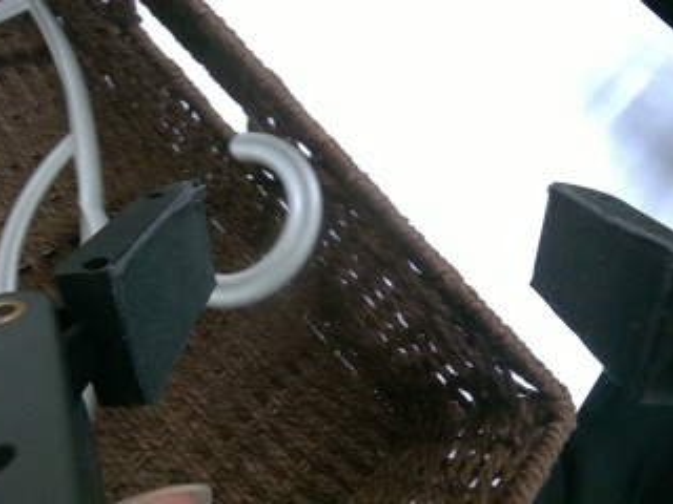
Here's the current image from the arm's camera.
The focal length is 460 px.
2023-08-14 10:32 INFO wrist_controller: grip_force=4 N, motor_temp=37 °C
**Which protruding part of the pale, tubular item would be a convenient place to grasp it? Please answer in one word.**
Hook

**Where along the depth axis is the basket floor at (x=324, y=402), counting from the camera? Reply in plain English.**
Somewhere near 9.2 in.

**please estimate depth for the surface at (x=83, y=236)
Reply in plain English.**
The camera is 9.0 in from the surface at (x=83, y=236).

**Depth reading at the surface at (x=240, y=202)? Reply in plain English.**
It's about 9.0 in away.

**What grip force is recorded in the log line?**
4 N

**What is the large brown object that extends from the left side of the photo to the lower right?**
A woven basket

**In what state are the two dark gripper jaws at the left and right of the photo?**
Open, spread apart

